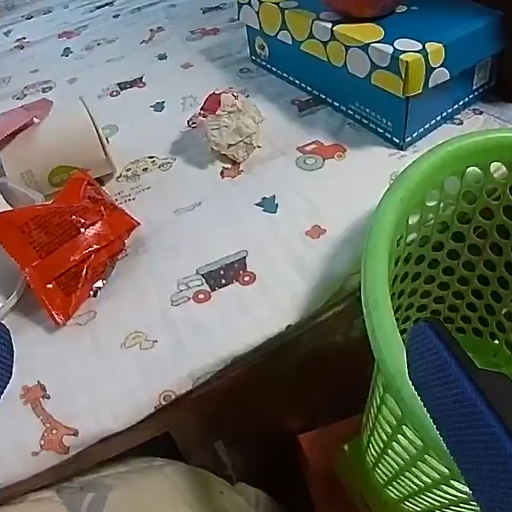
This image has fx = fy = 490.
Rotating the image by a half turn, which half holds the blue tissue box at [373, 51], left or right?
left
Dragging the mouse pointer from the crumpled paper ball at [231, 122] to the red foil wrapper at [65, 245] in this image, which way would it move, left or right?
left
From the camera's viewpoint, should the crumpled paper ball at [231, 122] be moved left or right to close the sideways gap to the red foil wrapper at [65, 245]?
left
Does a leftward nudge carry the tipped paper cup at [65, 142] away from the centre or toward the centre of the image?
away from the centre
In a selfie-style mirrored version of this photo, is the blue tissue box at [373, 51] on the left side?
yes
